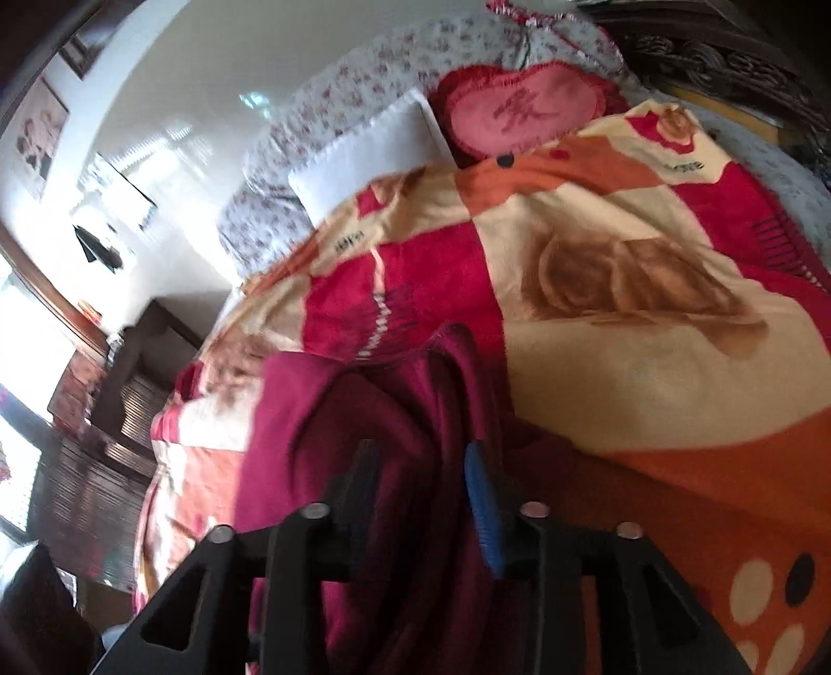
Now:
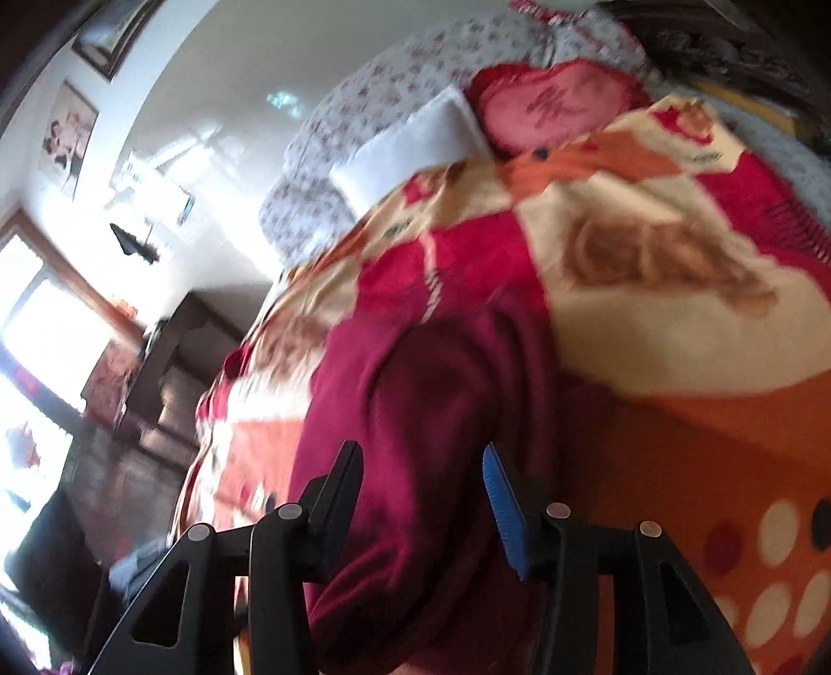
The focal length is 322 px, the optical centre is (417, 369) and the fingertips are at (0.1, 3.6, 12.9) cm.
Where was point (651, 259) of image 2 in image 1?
[623, 282]
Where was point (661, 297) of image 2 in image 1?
[634, 330]
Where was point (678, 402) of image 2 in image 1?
[649, 456]
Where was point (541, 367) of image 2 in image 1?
[484, 419]
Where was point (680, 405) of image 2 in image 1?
[651, 460]
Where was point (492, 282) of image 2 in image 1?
[445, 306]
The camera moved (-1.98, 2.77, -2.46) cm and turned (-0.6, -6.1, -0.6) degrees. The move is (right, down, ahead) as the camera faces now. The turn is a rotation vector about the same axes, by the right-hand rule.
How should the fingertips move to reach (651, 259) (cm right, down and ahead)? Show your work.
Match in image 1: (623, 282)
Lens distortion: too large to triangulate
Depth by eye ≈ 22.3 cm
Right of the camera ≈ 21.3 cm
Down from the camera ≈ -9.9 cm
Offset = (right, down, depth) - fingertips = (21.3, -9.9, 22.3) - (0.1, 3.6, 12.9) = (21.2, -13.5, 9.4) cm
Between the fingers? no
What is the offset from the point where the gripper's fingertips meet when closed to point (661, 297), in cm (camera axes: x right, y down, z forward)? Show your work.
Match in image 1: (634, 330)
Lens distortion: too large to triangulate
Depth by eye ≈ 17.9 cm
Right of the camera ≈ 17.7 cm
Down from the camera ≈ -5.2 cm
Offset = (right, down, depth) - fingertips = (17.7, -5.2, 17.9) - (0.1, 3.6, 12.9) = (17.6, -8.8, 5.0) cm
Between the fingers? no
